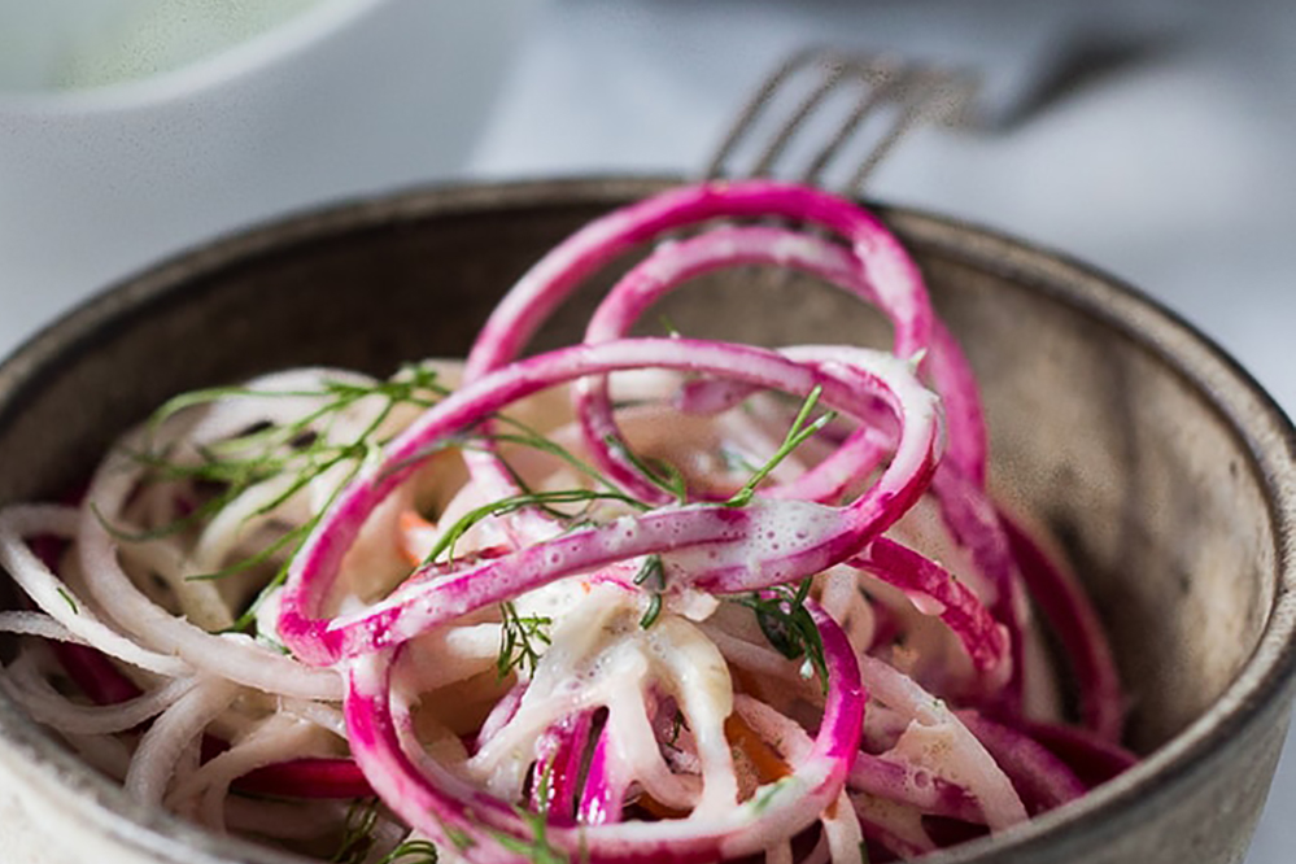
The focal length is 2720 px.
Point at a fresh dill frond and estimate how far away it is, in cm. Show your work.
Pixel: (785, 448)
Endpoints: (733, 506), (819, 385)
Size in the image = √((819 - 733)² + (506 - 385)²) = 148 px
Physical size ≈ 1.6 cm
Distance = focal length · physical size / size in the image = 2720 · 1.6 / 148 = 29.4 cm
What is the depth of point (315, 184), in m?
0.393
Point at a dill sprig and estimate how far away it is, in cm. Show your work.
Pixel: (283, 461)
Endpoints: (121, 539), (435, 371)
Size in the image = √((435 - 121)² + (539 - 371)²) = 356 px
Physical size ≈ 4.1 cm
Distance = focal length · physical size / size in the image = 2720 · 4.1 / 356 = 31.3 cm
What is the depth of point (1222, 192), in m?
0.450
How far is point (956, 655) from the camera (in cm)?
29.9
